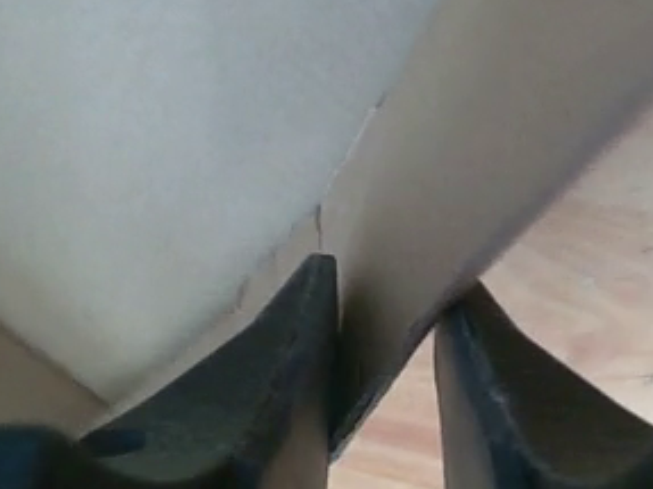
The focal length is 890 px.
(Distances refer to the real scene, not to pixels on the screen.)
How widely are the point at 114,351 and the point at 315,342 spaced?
126 millimetres

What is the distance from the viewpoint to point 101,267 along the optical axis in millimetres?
212

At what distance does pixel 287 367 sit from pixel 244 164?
0.312 feet

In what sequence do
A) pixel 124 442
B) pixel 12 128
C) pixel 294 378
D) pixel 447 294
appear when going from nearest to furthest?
pixel 124 442 < pixel 294 378 < pixel 447 294 < pixel 12 128

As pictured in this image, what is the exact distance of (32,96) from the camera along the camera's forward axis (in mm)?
195

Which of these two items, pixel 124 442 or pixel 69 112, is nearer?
pixel 124 442

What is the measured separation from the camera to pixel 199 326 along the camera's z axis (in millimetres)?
214

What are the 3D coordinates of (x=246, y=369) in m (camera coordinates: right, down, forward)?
(-0.008, 0.013, 0.098)

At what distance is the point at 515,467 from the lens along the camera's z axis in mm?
66

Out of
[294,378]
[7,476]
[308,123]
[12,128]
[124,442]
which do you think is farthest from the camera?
[12,128]

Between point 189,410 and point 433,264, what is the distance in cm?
5.8

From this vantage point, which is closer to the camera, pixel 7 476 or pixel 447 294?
pixel 7 476

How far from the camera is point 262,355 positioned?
10.3 cm

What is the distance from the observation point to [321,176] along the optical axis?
0.183 metres

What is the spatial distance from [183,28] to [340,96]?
0.114 ft

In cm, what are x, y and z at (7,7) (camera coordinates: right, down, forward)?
(-6.7, -5.0, 18.7)

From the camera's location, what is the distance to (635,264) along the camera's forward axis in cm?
17.5

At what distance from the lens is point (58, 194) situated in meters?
0.206

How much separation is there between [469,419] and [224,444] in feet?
0.074

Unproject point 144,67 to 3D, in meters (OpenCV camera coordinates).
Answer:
(-0.037, -0.037, 0.184)

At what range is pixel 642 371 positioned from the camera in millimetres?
187

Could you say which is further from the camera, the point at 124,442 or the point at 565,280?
the point at 565,280

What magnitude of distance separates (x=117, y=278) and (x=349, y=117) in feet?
0.240
